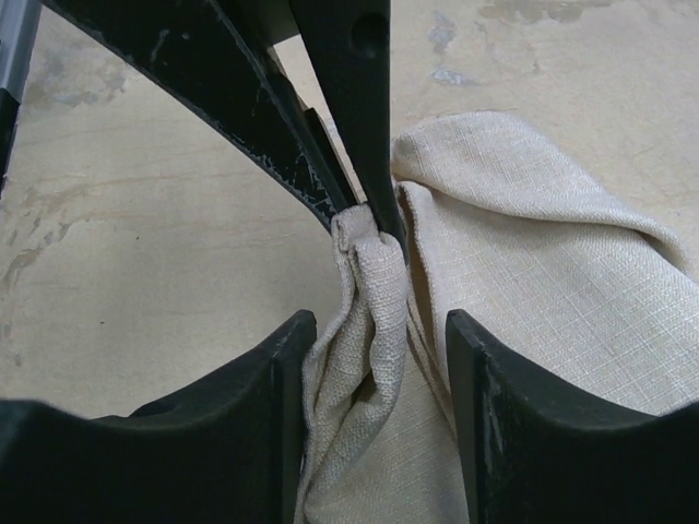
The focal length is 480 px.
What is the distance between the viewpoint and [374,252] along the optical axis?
0.395ft

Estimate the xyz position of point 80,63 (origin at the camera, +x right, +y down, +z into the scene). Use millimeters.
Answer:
(-177, -131, 327)

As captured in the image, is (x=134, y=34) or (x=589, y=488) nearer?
(x=589, y=488)

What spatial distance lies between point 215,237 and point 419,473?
13.5 cm

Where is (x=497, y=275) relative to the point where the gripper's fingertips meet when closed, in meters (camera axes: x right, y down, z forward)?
(0.046, -0.013, 0.025)

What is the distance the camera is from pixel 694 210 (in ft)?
0.592

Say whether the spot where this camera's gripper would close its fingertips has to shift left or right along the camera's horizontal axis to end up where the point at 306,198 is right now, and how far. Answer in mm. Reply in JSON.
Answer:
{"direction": "left", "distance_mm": 21}

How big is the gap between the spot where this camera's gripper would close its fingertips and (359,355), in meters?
0.028

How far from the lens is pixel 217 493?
63 millimetres

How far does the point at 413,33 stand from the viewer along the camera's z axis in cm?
27.7

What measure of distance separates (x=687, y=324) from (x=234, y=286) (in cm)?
16.8

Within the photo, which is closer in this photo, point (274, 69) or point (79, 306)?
point (274, 69)

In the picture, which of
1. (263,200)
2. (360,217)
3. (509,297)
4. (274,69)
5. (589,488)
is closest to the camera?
(589,488)

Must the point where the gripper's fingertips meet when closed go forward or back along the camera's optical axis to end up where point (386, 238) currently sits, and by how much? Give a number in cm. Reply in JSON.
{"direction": "back", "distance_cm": 2.1}

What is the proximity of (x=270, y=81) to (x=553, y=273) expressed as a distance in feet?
0.398

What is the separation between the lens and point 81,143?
28.0 cm

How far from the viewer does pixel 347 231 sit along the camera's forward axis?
121 mm

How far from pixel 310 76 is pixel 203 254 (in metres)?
0.124

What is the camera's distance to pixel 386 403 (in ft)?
0.401

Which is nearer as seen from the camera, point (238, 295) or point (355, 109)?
point (355, 109)

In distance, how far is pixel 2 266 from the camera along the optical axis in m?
0.238

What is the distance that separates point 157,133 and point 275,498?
0.761ft

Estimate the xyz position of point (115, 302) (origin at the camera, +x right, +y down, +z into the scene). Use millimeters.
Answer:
(-101, 18, 213)

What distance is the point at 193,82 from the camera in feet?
0.297

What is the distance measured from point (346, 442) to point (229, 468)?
2.71 inches

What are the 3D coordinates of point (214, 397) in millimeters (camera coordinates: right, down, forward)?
(-23, 23, 81)

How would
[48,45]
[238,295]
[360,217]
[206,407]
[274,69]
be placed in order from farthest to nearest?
[48,45] → [238,295] → [360,217] → [274,69] → [206,407]
